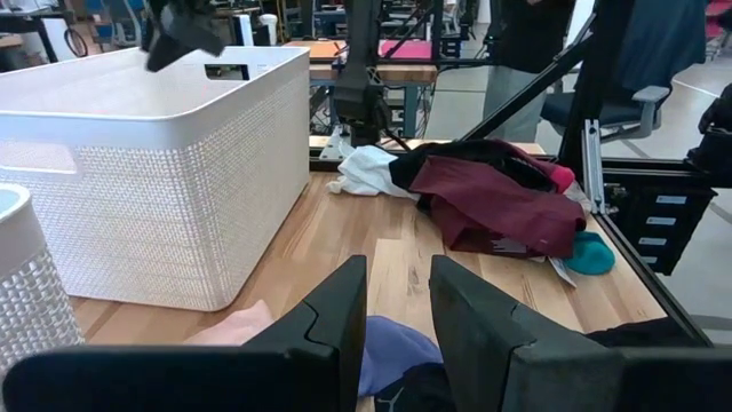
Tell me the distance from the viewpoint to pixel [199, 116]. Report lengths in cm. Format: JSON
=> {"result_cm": 28.7}
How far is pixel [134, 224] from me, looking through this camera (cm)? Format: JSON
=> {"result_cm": 32.9}
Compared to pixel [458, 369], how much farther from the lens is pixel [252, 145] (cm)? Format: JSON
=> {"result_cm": 31.0}
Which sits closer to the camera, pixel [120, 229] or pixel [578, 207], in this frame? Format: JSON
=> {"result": "pixel [120, 229]"}
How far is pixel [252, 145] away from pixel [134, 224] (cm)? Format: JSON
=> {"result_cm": 13.5}
